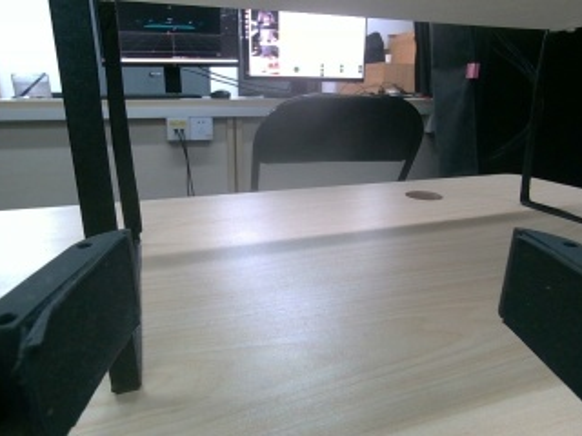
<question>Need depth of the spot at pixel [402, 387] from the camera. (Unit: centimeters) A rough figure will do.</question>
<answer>around 19 centimeters</answer>
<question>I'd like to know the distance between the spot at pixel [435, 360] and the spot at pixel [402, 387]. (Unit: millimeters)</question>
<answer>around 31 millimeters</answer>
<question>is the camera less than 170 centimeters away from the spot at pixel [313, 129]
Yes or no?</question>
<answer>yes</answer>
